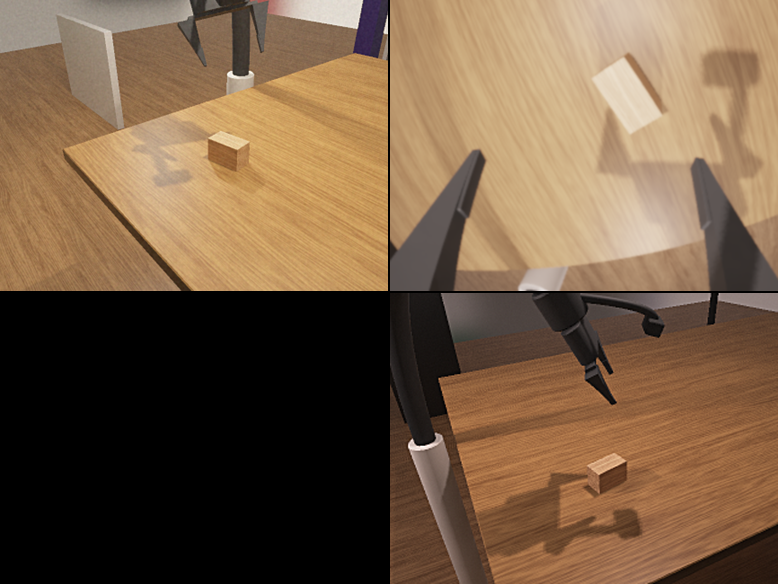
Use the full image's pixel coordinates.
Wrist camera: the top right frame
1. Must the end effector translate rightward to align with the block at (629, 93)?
Yes.
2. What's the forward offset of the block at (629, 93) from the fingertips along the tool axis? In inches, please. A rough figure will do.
6 inches.
